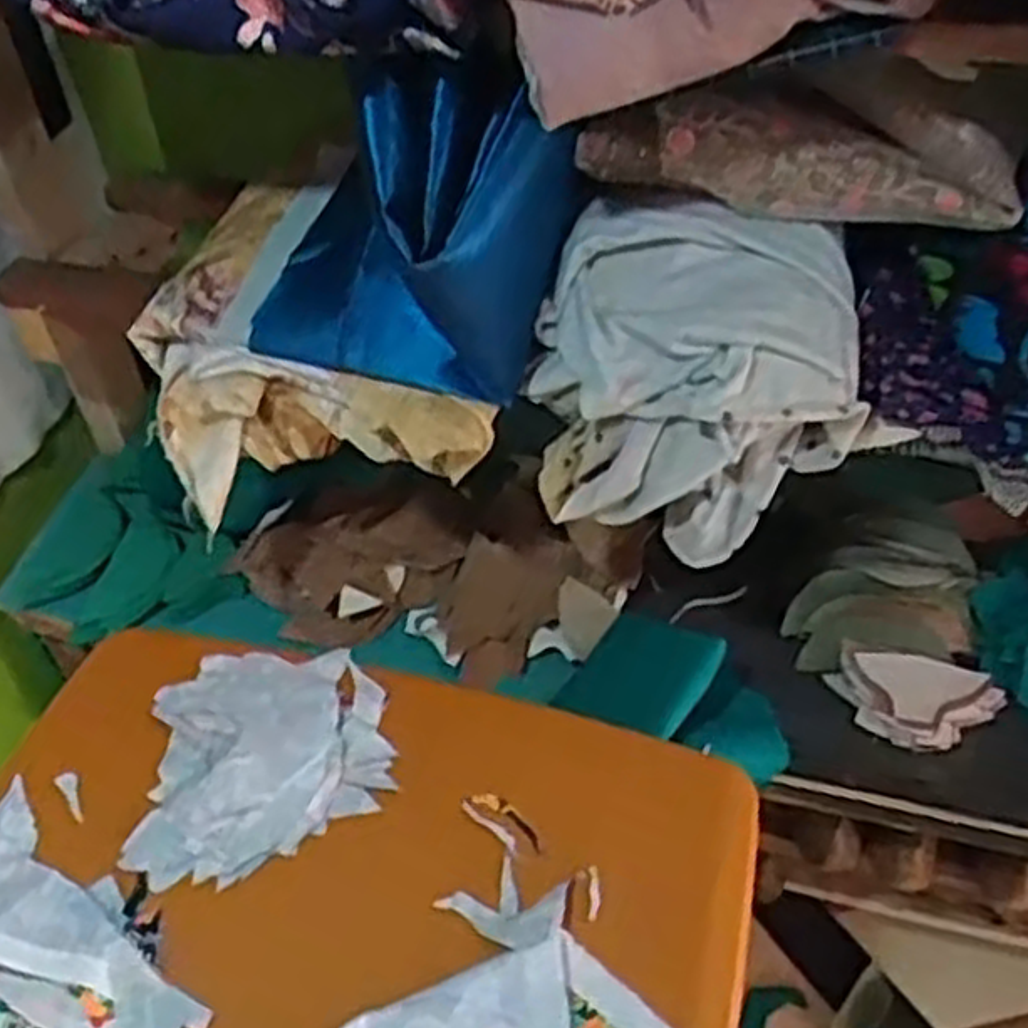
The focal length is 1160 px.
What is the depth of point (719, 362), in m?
0.64
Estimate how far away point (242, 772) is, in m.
0.73
